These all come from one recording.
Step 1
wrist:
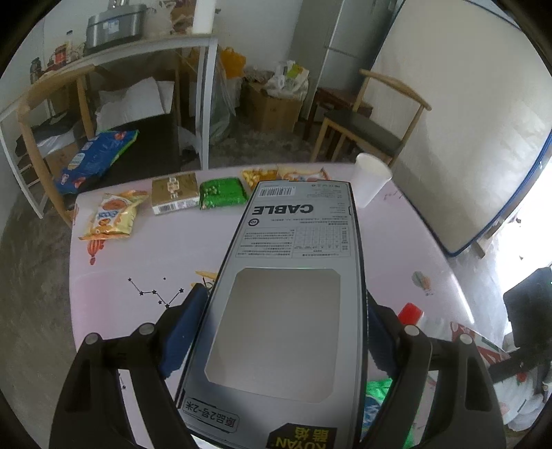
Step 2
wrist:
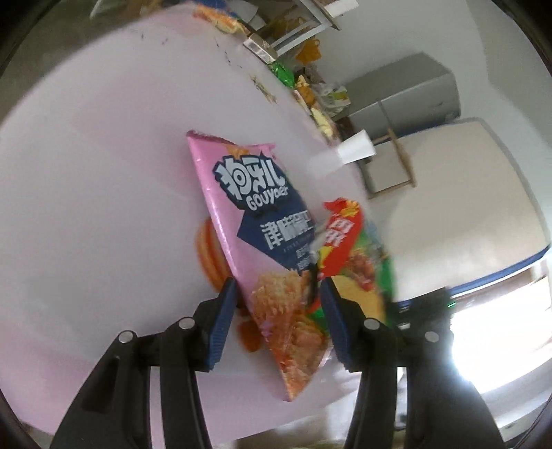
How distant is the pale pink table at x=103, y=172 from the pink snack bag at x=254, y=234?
approximately 10.0 cm
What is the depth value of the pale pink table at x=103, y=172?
approximately 8.2 cm
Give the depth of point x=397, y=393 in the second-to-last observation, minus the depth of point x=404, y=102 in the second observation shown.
-136.4 cm
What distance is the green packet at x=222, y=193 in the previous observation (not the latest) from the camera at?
approximately 30.8 cm
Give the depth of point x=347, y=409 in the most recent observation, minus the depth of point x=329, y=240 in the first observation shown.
8.5 cm
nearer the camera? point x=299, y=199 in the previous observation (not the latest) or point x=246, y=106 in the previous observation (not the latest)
point x=299, y=199 in the previous observation (not the latest)
